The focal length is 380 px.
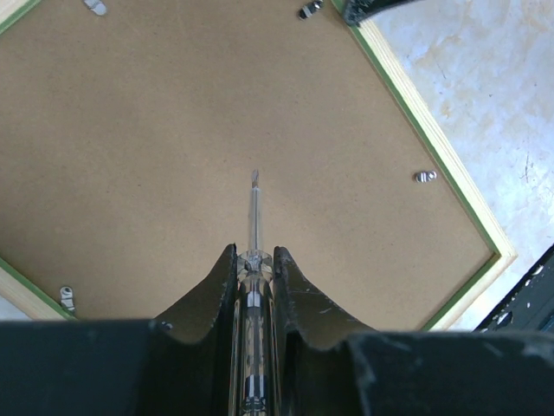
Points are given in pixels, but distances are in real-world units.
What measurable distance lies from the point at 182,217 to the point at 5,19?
0.567 feet

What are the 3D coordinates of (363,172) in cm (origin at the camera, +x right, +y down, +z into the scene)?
(7.3, -3.0, 32.2)

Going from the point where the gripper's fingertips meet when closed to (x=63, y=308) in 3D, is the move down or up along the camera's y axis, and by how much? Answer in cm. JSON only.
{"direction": "down", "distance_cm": 5.5}

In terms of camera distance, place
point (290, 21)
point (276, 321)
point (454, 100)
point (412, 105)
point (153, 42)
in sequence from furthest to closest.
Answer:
point (454, 100)
point (412, 105)
point (290, 21)
point (153, 42)
point (276, 321)

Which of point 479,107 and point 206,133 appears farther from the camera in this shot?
point 479,107

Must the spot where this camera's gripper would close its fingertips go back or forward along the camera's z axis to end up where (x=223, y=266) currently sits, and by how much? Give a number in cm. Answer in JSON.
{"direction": "back", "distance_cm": 3.0}

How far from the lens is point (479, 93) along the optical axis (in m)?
0.36

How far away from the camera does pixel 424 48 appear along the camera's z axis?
13.01 inches

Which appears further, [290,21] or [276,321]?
[290,21]

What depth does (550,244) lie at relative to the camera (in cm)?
42.0

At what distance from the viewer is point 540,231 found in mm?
412

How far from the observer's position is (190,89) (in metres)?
0.27

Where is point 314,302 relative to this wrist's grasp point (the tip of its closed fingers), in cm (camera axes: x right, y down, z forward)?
(1.7, 0.3, -5.8)

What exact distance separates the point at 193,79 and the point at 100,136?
78 mm

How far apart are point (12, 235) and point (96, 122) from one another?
0.10m

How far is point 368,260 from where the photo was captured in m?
0.34

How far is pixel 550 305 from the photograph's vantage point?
43.3 cm

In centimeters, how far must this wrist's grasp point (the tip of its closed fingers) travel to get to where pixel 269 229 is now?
15.8

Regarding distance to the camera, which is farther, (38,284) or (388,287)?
(388,287)

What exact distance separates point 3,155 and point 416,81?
1.088ft

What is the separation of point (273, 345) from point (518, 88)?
0.39m

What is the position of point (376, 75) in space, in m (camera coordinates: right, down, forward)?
(0.081, -0.108, 0.310)

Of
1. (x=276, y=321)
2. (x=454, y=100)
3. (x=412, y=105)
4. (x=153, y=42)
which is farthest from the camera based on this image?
(x=454, y=100)

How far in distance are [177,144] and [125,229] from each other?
0.07 m

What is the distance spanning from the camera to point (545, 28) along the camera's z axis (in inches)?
14.39

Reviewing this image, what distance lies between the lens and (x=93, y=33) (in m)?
0.24

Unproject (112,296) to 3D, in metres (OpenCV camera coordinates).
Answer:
(-0.128, 0.069, 0.282)
